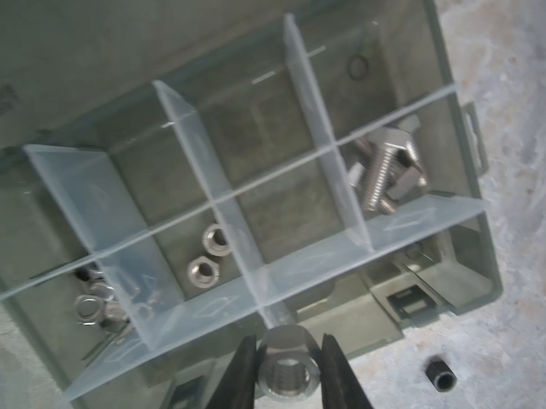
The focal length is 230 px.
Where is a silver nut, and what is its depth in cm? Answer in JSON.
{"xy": [204, 268], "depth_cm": 19.4}
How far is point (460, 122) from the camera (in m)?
0.135
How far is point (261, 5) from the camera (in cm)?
16.2
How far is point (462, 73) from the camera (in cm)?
17.9
